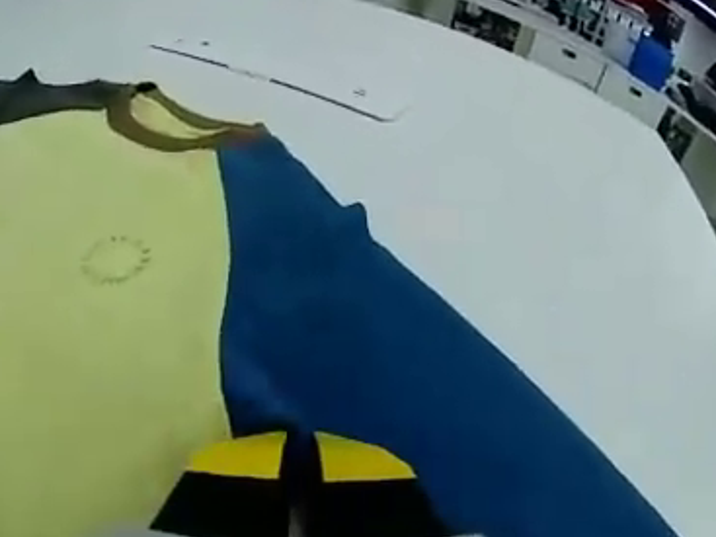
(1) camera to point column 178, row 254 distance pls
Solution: about 18.0 cm
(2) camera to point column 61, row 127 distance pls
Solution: about 23.0 cm
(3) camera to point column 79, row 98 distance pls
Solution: about 26.3 cm
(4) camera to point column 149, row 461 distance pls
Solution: about 11.5 cm
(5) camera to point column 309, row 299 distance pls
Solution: about 18.1 cm
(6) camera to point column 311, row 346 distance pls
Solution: about 16.4 cm
